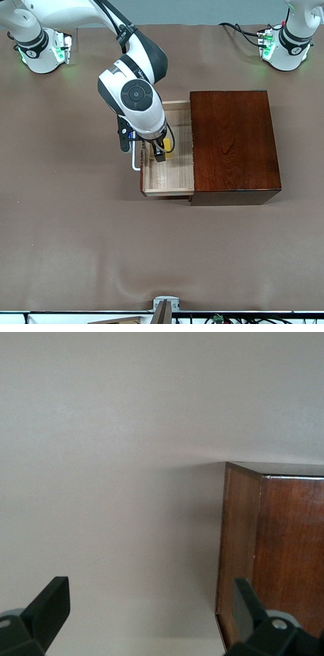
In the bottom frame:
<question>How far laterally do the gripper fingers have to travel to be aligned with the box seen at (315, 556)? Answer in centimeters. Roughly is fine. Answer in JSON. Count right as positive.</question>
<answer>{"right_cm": 21}</answer>
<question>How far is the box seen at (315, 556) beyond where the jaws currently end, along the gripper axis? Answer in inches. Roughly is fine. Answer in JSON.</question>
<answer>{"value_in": 8}</answer>
